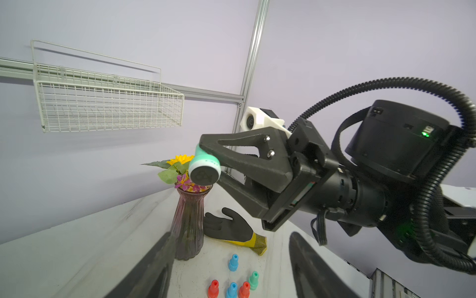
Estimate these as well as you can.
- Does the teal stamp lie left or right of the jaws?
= left
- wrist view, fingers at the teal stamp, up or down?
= up
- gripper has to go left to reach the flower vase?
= yes
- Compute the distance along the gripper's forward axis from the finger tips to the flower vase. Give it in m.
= 0.241
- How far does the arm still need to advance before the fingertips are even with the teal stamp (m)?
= 0.048
